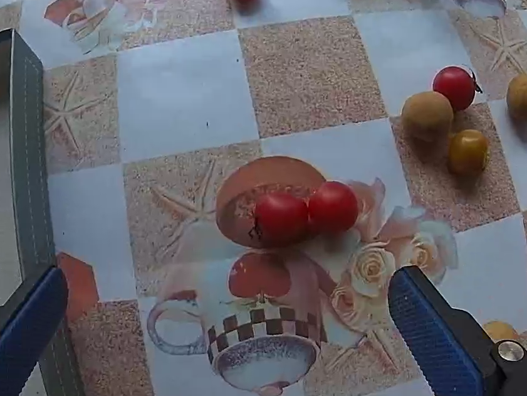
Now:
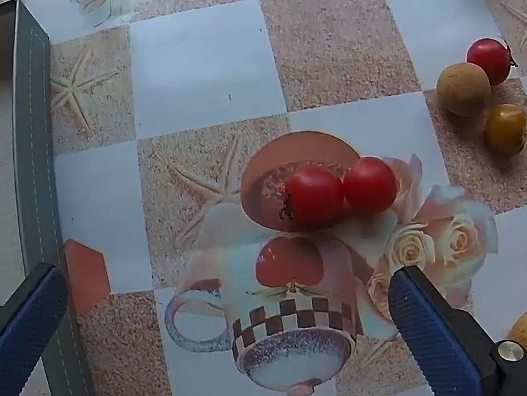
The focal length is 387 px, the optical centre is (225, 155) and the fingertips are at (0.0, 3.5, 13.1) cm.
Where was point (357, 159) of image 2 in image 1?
[323, 182]
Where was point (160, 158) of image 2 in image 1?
[143, 179]
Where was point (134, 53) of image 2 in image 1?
[120, 81]
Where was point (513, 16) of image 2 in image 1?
[484, 41]
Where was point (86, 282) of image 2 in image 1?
[77, 291]
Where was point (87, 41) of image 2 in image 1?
[77, 68]
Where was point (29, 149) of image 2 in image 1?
[24, 170]
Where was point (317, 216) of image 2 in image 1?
[284, 235]
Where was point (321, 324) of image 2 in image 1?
[288, 331]
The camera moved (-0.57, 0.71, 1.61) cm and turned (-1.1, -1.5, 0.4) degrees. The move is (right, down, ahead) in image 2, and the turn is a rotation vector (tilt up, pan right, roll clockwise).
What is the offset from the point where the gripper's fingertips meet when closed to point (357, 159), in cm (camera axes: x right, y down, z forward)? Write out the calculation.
Same point in image 1: (323, 182)
Lens distortion: too large to triangulate
Depth ≈ 15.5 cm
Right of the camera ≈ 5.5 cm
Down from the camera ≈ 0.2 cm
From the fingertips = (right, down, depth) - fingertips = (5.5, 0.2, 15.5) - (0.0, 3.5, 13.1) = (5.5, -3.3, 2.4) cm
Between the fingers? no
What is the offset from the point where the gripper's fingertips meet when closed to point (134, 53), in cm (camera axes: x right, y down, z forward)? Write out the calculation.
Same point in image 1: (120, 81)
Lens distortion: too large to triangulate
Depth ≈ 17.9 cm
Right of the camera ≈ -4.4 cm
Down from the camera ≈ -4.9 cm
From the fingertips = (right, down, depth) - fingertips = (-4.4, -4.9, 17.9) - (0.0, 3.5, 13.1) = (-4.4, -8.4, 4.8) cm
Between the fingers? no
